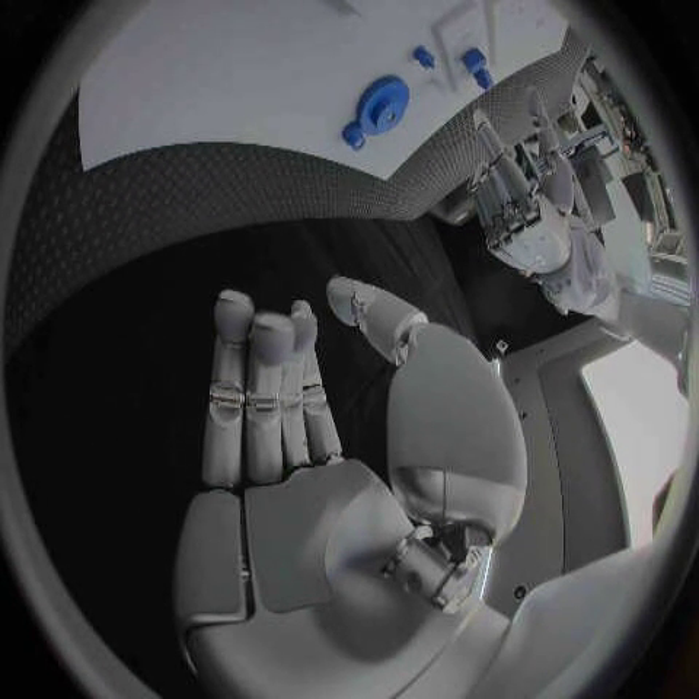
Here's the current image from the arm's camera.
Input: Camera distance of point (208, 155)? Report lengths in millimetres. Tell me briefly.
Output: Looking through the camera, point (208, 155) is about 109mm away.
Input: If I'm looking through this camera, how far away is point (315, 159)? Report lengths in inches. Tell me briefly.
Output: Measured from the camera, point (315, 159) is 7.3in away.
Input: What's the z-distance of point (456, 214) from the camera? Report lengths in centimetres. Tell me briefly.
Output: The depth of point (456, 214) is 119.5cm.
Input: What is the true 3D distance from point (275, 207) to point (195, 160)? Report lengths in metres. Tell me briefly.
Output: The distance separating point (275, 207) and point (195, 160) is roughly 0.125m.
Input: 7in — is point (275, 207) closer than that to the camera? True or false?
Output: false
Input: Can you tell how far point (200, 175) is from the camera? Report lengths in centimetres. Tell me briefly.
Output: Point (200, 175) appears at a camera distance of 11.8cm.
